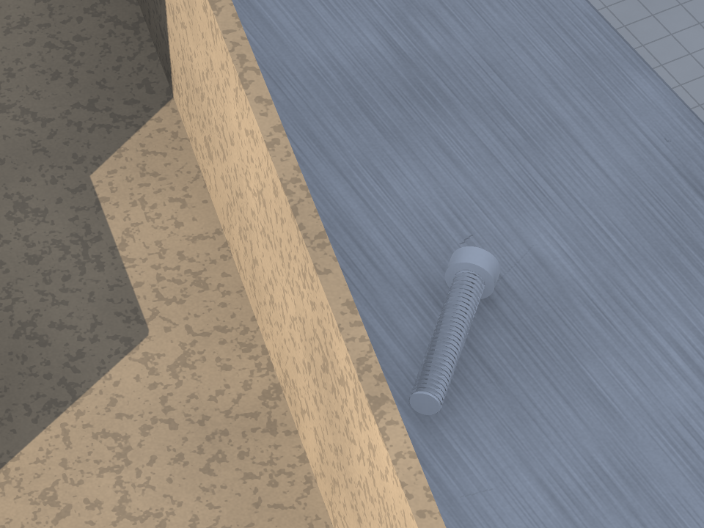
> If I'm looking through this camera, how far away is the bolt seen at column 453, row 325, in cm? Round it. Return JSON.
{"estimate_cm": 70}
> I'd like to know which is nearer the camera: point column 314, row 485 or point column 540, row 63. Return JSON.
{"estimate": "point column 314, row 485"}
> For this image, determine the depth of point column 171, row 121. [cm] Round it. Return JSON.
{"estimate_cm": 76}
